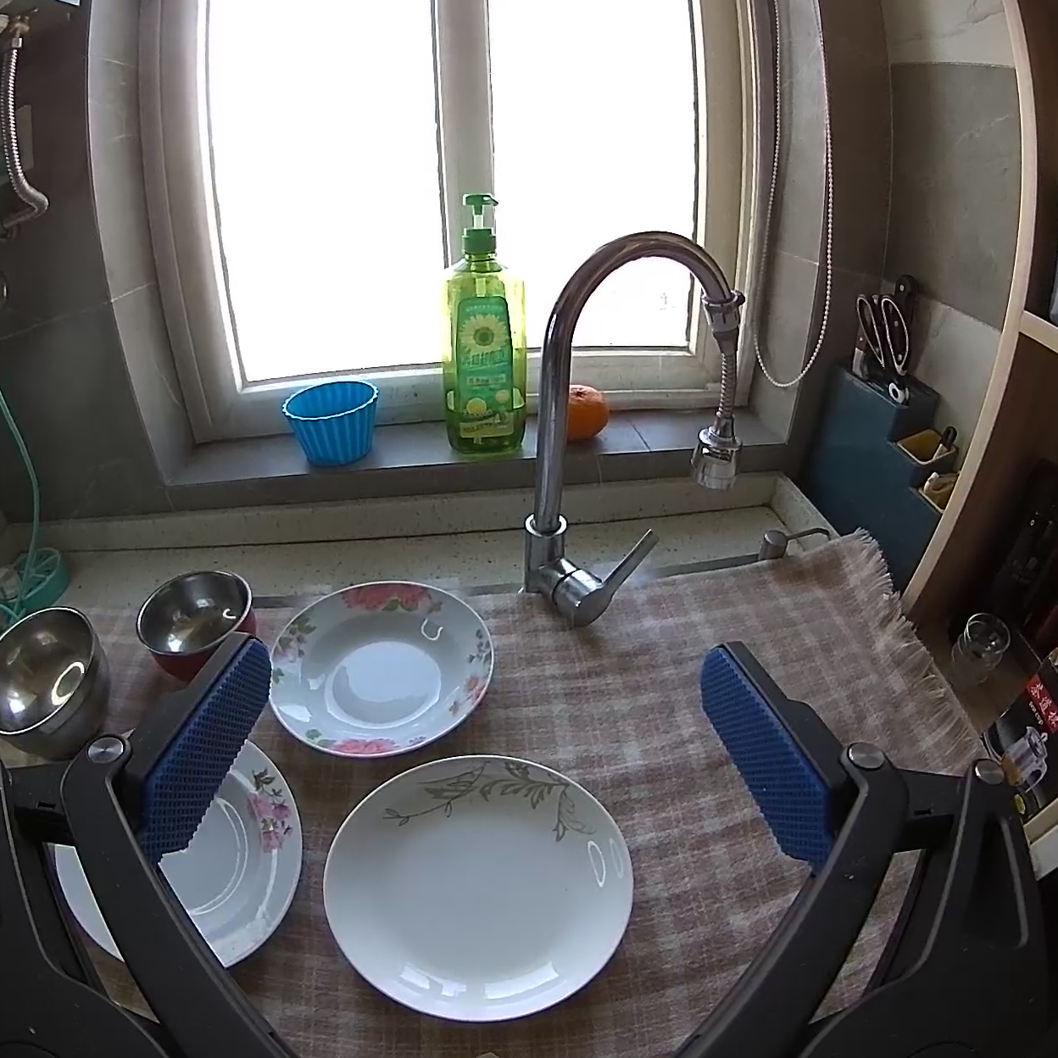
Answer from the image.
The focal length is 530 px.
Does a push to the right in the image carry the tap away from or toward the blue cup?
away from
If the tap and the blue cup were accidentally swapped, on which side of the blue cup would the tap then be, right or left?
left
